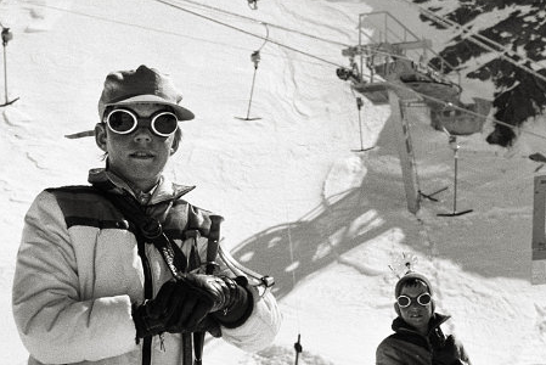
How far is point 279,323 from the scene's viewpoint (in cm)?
242

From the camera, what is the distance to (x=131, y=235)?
220cm

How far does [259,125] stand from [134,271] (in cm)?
2121

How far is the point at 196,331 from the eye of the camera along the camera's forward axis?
2178mm

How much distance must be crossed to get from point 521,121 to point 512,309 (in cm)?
951

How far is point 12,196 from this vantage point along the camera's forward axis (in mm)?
18219

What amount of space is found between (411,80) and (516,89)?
260 inches

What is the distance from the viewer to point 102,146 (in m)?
2.50

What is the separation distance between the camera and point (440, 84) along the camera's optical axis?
21.0m

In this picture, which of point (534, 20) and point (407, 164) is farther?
point (534, 20)

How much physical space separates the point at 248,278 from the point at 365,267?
15971 millimetres

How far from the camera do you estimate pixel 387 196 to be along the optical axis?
21701mm

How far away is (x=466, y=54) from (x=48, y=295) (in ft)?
87.2

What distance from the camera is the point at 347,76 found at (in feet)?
66.6

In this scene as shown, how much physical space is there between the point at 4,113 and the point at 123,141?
1987 cm

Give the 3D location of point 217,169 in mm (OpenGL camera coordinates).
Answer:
(-1166, 266, -20961)

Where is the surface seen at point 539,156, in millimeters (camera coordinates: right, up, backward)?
(6311, 620, -23726)

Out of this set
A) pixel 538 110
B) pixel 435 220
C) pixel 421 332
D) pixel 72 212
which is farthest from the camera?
pixel 538 110

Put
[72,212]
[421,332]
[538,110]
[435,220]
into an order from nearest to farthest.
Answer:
[72,212], [421,332], [435,220], [538,110]

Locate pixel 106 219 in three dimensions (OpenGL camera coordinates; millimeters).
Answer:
(-363, -81, -2190)

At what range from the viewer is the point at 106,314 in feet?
6.61

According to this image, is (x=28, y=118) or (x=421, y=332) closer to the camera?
(x=421, y=332)
